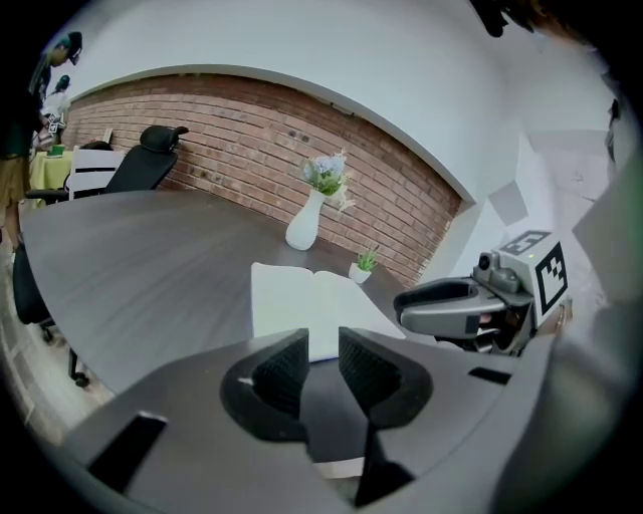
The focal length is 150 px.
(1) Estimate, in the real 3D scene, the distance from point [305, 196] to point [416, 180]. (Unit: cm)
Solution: 65.2 centimeters
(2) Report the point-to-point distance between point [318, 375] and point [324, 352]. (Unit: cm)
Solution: 3.2 centimeters
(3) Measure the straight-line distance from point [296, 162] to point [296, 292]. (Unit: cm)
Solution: 68.1 centimeters
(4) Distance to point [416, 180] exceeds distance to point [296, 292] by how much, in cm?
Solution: 47.3 centimeters
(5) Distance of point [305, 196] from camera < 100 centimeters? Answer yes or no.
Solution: yes
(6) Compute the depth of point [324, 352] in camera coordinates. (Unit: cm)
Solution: 18.1 centimeters
